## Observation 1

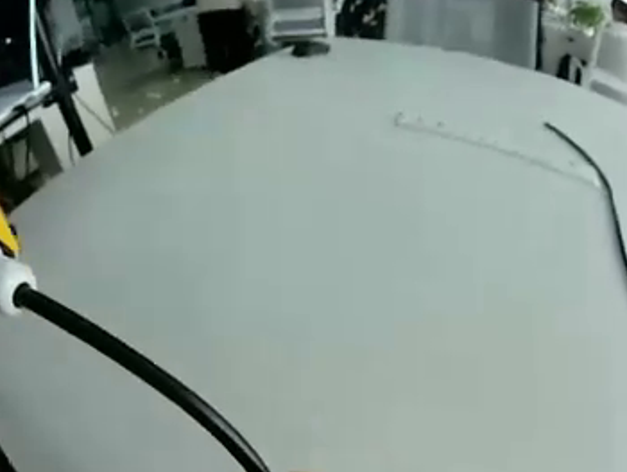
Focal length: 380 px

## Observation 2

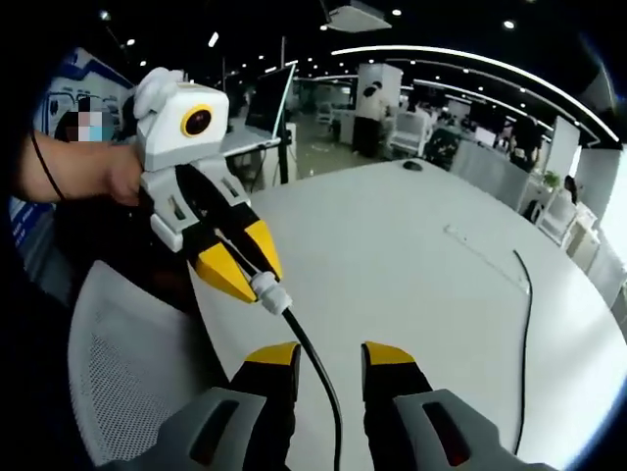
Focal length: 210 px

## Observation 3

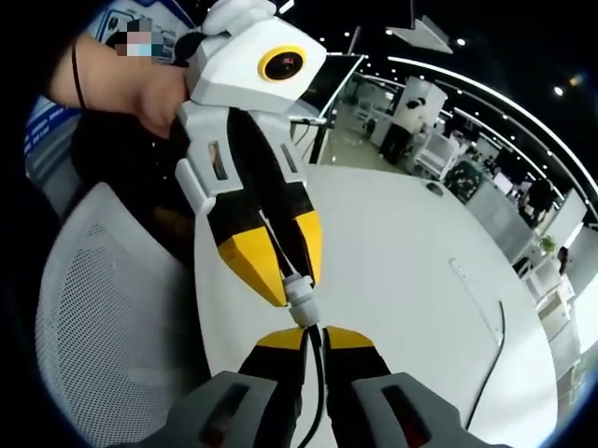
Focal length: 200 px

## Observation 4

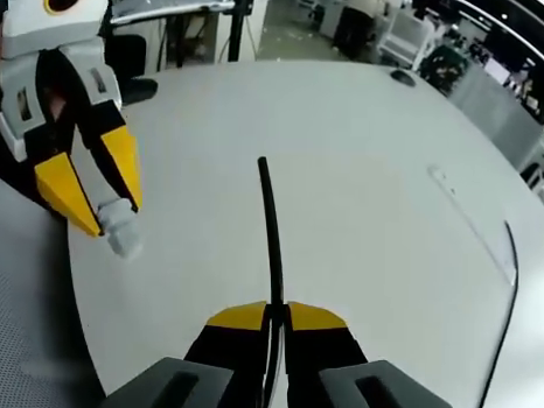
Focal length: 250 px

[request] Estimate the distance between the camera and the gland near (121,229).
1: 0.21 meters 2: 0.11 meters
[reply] 2
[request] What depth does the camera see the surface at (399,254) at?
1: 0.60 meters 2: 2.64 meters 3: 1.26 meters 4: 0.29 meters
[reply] 4
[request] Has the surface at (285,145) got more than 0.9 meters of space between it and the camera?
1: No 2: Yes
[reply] 1
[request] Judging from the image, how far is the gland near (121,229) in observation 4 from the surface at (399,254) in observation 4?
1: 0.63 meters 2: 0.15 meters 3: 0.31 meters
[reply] 3
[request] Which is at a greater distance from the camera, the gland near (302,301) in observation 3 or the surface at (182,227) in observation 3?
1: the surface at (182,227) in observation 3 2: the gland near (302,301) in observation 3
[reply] 1
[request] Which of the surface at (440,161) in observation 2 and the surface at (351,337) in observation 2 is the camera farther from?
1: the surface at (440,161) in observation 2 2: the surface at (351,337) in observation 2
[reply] 1
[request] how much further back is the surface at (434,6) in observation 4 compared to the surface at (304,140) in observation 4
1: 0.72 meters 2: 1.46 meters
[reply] 2
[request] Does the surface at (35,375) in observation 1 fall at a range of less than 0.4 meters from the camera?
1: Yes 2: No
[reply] 1
